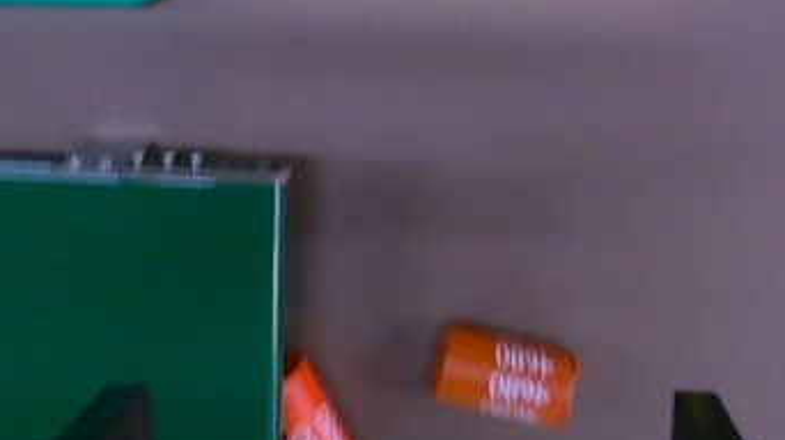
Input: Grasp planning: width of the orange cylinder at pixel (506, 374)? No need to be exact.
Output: 5 cm
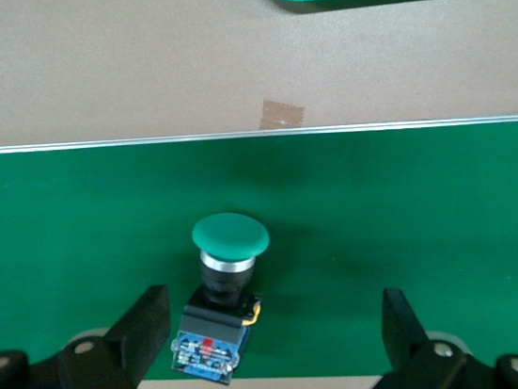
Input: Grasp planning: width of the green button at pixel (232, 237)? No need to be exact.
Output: 4 cm
